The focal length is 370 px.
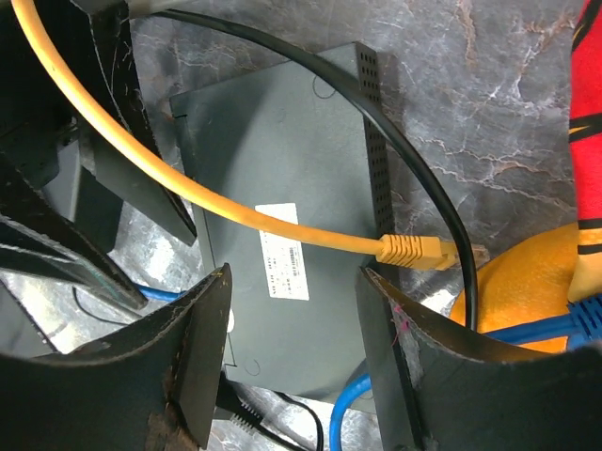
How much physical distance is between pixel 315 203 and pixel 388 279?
0.147ft

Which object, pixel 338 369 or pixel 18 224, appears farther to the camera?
pixel 338 369

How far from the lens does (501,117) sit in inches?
5.39

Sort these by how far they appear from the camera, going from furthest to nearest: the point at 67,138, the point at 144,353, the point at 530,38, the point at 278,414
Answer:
1. the point at 278,414
2. the point at 67,138
3. the point at 530,38
4. the point at 144,353

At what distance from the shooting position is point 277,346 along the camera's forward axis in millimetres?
185

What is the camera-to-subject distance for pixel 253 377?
200 millimetres

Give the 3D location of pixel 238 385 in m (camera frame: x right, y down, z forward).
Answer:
(-0.041, 0.107, 0.245)

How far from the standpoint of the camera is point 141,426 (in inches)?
2.62

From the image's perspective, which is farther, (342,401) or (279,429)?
(279,429)

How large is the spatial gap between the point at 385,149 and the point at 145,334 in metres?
0.117

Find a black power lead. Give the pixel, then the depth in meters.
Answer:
(240, 409), 0.239 meters

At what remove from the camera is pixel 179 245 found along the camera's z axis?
0.794 ft

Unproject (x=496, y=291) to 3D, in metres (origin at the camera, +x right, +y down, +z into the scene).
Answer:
(0.075, 0.025, 0.139)

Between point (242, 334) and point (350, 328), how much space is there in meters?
0.064

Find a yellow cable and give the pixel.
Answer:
(146, 163)

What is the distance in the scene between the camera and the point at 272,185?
0.536 feet

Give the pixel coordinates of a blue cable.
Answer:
(344,398)

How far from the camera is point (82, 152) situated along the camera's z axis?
0.191m

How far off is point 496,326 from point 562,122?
78 millimetres

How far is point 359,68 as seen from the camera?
13.4cm

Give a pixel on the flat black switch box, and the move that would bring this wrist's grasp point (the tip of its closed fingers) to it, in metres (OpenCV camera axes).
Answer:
(282, 141), offset (-0.005, -0.057, 0.007)
